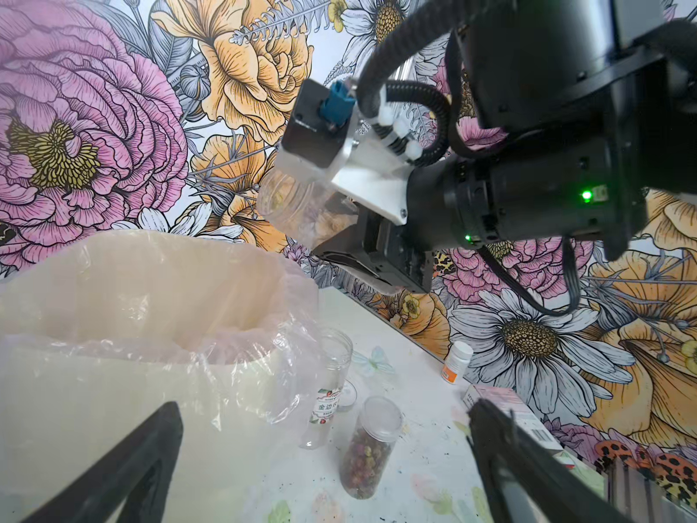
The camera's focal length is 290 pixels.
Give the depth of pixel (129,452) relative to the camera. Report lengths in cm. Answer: 6.7
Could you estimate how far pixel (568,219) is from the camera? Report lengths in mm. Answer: 157
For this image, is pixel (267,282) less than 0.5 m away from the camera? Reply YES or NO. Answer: YES.
